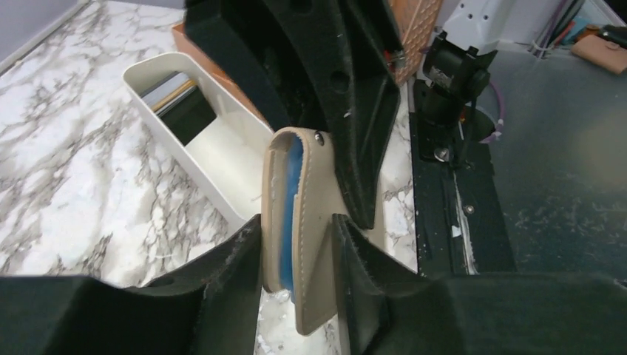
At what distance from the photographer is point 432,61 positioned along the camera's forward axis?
0.45 meters

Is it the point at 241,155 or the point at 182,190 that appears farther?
the point at 241,155

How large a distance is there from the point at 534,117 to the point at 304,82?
0.59 m

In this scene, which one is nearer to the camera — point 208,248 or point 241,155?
point 208,248

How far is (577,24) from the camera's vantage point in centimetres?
74.5

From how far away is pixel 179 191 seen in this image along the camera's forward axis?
43.1 centimetres

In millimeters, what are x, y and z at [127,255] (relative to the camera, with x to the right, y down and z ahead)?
(-222, 87, 373)

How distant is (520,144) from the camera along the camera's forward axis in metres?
0.53

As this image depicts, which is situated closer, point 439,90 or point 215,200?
point 215,200

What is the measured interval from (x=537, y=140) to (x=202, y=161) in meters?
0.55

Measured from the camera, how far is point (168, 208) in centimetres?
41.4

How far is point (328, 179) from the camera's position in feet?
0.46

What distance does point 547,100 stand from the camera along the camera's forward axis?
23.93 inches

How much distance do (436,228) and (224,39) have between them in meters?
0.38

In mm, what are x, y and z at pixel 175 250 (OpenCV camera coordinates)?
(-169, 82, 381)

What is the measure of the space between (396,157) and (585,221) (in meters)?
0.28

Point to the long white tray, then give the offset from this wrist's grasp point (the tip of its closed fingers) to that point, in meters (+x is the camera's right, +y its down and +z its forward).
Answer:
(222, 159), offset (-0.131, -0.051, 0.319)

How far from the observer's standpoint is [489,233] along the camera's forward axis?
422 millimetres

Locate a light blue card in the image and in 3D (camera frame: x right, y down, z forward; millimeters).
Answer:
(290, 214), at (-11, 14, 130)
